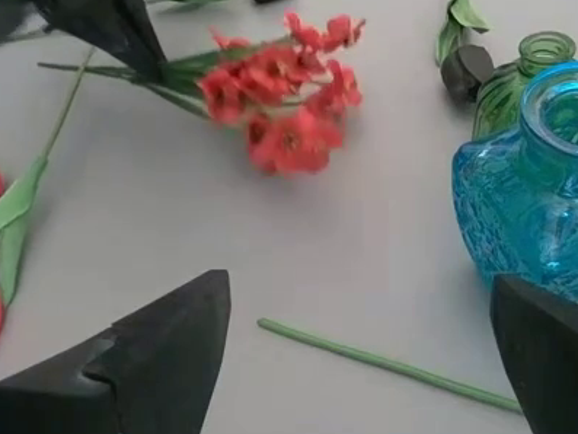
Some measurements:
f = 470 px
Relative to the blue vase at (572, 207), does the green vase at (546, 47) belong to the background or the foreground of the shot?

The background

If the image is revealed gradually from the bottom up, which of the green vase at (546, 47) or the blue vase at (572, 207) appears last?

The green vase

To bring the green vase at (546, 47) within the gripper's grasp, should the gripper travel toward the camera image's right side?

Yes

